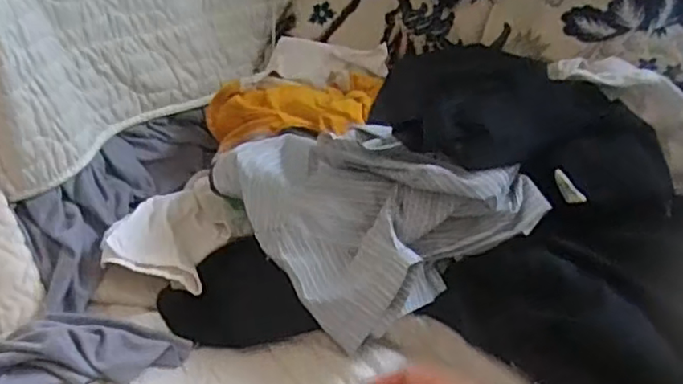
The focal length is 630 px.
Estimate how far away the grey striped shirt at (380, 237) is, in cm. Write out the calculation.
Edges: (311, 313), (519, 166)
Actual size ≈ 25.1 cm
Size in the image = √((519 − 311)² + (313 − 166)²) = 255 px
Distance = focal length × actual size ÷ size in the image = 630 × 25.1 ÷ 255 = 62.0 cm
